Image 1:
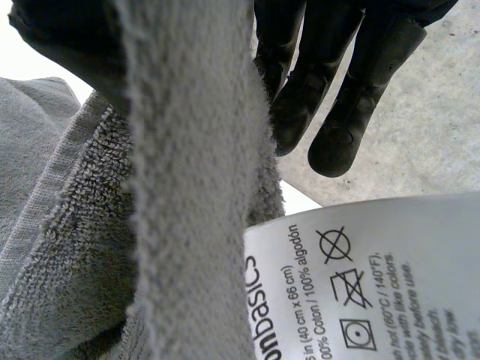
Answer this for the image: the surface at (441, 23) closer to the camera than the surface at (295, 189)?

Yes.

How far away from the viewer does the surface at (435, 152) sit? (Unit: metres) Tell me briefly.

The camera is 0.535 metres from the surface at (435, 152).

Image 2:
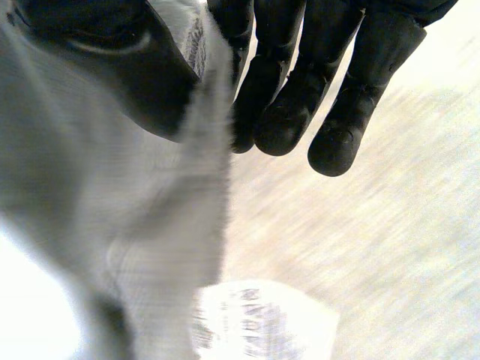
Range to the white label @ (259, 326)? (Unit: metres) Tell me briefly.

0.555 metres, roughly.

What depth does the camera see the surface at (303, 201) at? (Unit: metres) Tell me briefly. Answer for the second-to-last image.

I'd estimate 0.629 metres.

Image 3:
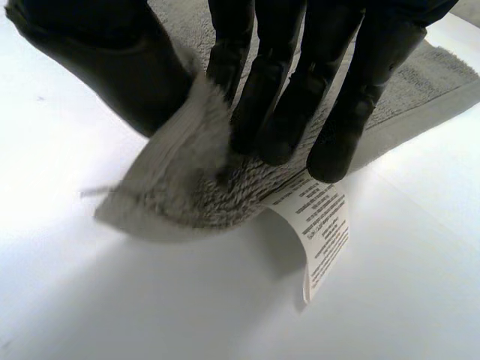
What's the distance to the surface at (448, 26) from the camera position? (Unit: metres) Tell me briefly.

0.469 metres, roughly.

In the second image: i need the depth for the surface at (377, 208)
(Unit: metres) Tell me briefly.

Maybe 0.518 metres.

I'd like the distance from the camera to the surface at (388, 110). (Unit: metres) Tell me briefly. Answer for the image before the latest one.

It's about 0.529 metres away.

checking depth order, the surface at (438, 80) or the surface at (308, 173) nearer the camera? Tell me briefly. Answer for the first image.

The surface at (438, 80) is closer.

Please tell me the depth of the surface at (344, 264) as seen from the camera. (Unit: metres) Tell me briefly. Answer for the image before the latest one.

Estimated at 0.524 metres.

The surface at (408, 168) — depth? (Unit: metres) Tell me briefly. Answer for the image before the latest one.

0.511 metres from the camera.

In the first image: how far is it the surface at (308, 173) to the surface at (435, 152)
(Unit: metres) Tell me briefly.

Around 0.241 metres, point to point.

